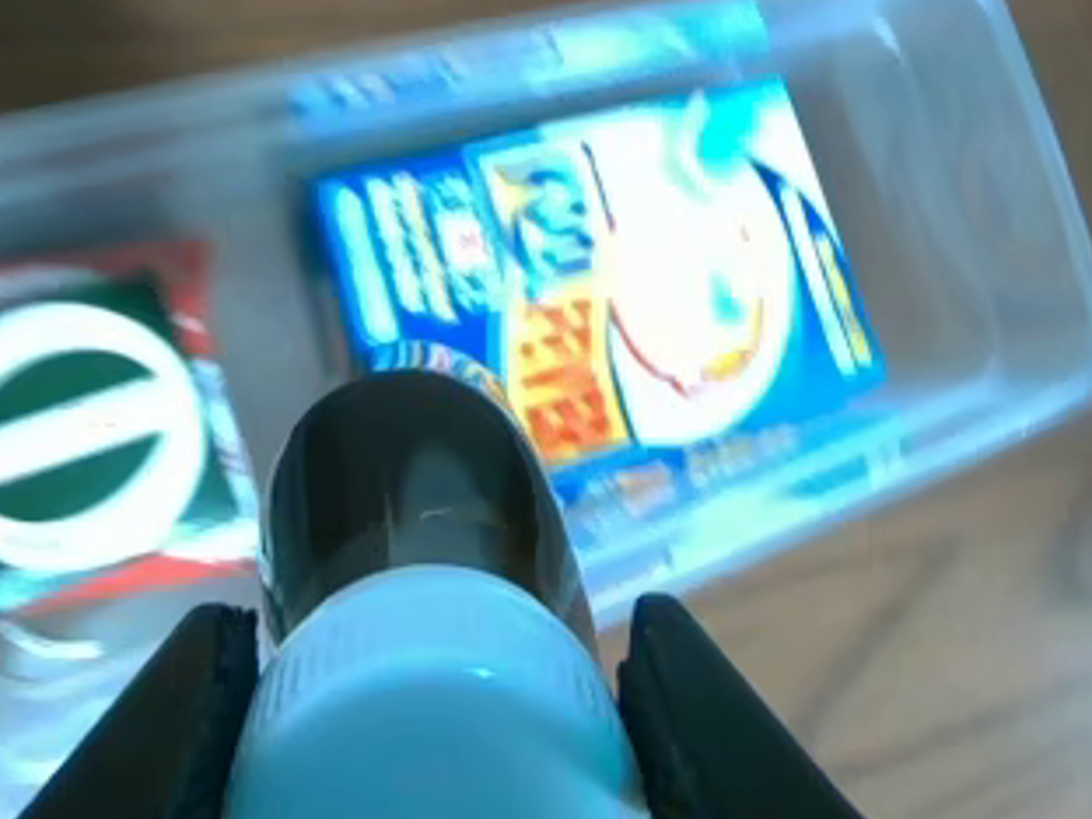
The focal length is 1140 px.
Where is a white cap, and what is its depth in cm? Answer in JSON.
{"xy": [439, 764], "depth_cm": 7.2}
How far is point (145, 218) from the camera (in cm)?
32.0
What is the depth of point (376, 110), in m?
0.350
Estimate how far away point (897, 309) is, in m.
0.401
